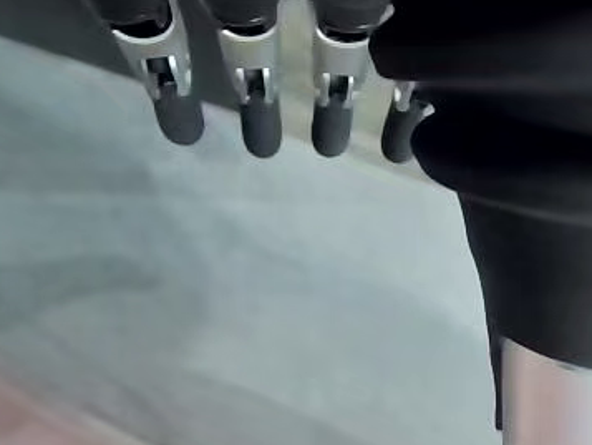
Give me the depth of the spot at (548, 382). Answer in a sentence.

By my estimate, the spot at (548, 382) is 2.6 in from the camera.

Need depth of the spot at (509, 409) from the camera. Answer in a sentence.

The camera is separated from the spot at (509, 409) by 2.9 in.

what is distance of the spot at (536, 291) to the camera
Answer in a sentence.

The camera sees the spot at (536, 291) at a depth of 2.5 in.

how far away is the spot at (485, 269) from the camera in this shot
Answer in a sentence.

The camera is separated from the spot at (485, 269) by 2.8 in.

Check: the spot at (135, 24) nearer than 10 in to camera? (Y/N)

Y

Please report the distance between the lens and the spot at (556, 185). Answer in a sentence.

In this image, the depth of the spot at (556, 185) is roughly 2.1 in.

Depth to the spot at (514, 261), please. Answer in a sentence.

The spot at (514, 261) appears at a camera distance of 2.5 in.

How far is the spot at (556, 185) from the spot at (485, 269)? Answer in a sentence.

Going straight from the spot at (556, 185) to the spot at (485, 269) covers 0.8 in.

